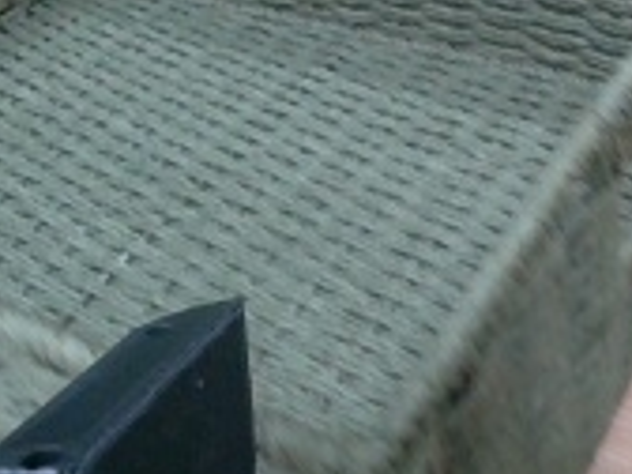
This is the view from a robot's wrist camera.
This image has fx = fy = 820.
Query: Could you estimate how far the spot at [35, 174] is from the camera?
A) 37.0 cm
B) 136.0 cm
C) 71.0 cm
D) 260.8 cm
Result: A)
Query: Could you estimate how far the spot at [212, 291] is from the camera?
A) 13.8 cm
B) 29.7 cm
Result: B)
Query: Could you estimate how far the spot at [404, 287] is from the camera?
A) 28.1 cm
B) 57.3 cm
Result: A)
